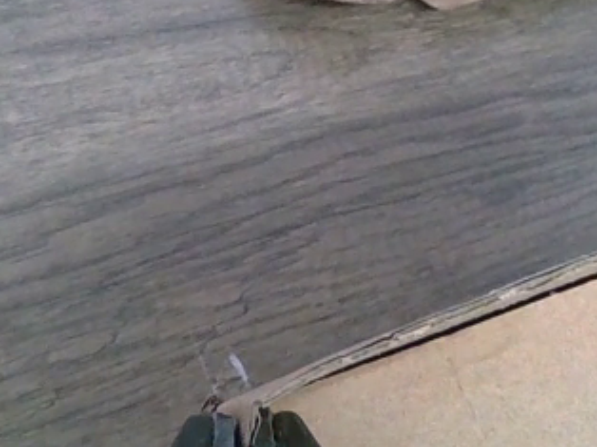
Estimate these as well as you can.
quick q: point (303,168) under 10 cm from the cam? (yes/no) No
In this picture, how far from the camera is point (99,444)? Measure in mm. Estimated at 227 mm.
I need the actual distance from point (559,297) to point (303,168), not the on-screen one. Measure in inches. It's about 6.5 in.
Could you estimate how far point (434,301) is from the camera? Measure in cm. Approximately 27.3 cm.
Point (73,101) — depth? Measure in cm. 27.7 cm or so.
